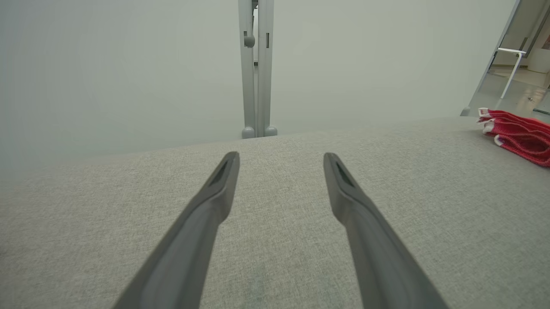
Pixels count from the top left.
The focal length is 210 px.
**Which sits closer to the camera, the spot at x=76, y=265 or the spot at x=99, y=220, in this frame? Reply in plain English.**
The spot at x=76, y=265 and the spot at x=99, y=220 differ in depth, and the closer of them is the spot at x=76, y=265.

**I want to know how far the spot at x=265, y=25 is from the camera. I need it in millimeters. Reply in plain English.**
The spot at x=265, y=25 has a depth from the camera of 511 mm.

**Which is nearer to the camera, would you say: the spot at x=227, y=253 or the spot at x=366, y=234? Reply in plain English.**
For the spot at x=227, y=253 versus the spot at x=366, y=234, closer to the camera is the spot at x=366, y=234.

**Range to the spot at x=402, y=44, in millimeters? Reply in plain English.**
The distance between the lens and the spot at x=402, y=44 is 638 mm.

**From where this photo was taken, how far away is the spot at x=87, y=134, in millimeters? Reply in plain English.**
The camera sees the spot at x=87, y=134 at a depth of 522 mm.

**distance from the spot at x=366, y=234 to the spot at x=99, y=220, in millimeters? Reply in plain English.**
The Euclidean distance from the spot at x=366, y=234 to the spot at x=99, y=220 measures 222 mm.

